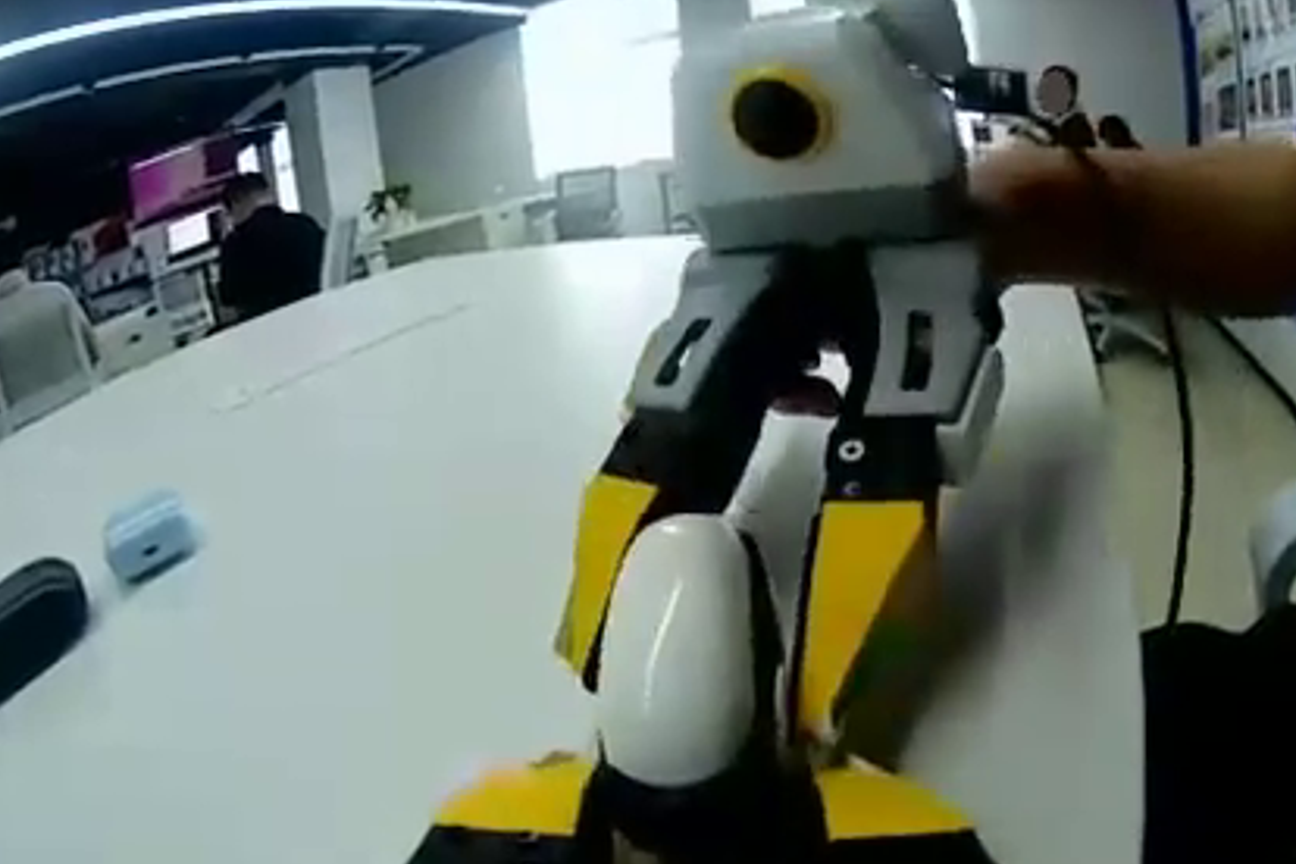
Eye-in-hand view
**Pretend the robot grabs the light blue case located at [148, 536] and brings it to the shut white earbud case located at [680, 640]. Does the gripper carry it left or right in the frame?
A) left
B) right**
B

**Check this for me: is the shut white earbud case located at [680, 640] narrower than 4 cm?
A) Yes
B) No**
A

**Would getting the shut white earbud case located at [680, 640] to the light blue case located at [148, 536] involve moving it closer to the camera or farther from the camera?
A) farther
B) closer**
A

